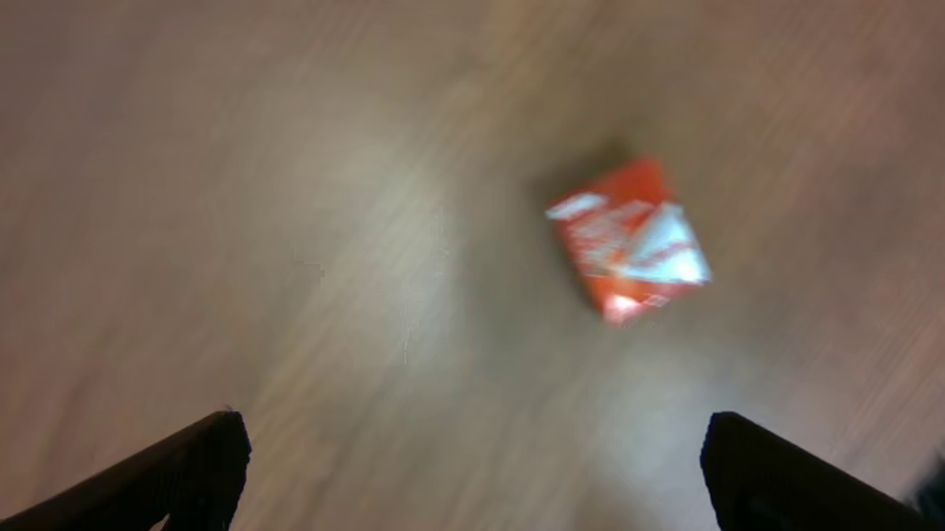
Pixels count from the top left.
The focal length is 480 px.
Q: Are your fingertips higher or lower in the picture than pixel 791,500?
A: Higher.
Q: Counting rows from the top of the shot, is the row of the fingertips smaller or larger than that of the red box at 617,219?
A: Larger.
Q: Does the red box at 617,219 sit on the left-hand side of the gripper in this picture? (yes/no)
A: No.
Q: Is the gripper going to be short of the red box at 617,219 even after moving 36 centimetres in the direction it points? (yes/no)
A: No.
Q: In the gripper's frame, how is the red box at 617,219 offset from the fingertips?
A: Right 9.0 centimetres, down 2.5 centimetres, forward 20.5 centimetres.
